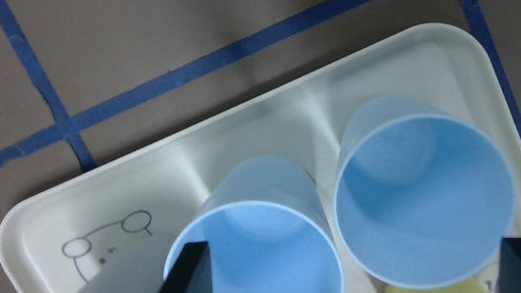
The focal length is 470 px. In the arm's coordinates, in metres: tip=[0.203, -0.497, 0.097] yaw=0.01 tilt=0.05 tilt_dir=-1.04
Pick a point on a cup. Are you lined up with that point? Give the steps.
Cup: at (425, 190)
Spot straight below the gripper: (333, 147)
Gap right in the picture ~ 0.050 m
Gap up in the picture ~ -0.019 m
Picture right, in the arm's axes = (cos(yaw), sin(yaw)) = (cos(0.01), sin(0.01)) = (1.000, 0.010)
Picture up, in the arm's axes = (-sin(yaw), cos(yaw)) = (-0.010, 1.000)
Move = gap right * picture right + gap up * picture up = 0.050 * (1.000, 0.010) + (-0.019) * (-0.010, 1.000) = (0.050, -0.018) m
Target = tip + move = (0.203, -0.497) + (0.050, -0.018) = (0.253, -0.515) m
Length of the move = sqrt(0.050**2 + (-0.018)**2) = 0.053 m
Lined up (within 0.02 m)? 0.053 >= 0.02, so no
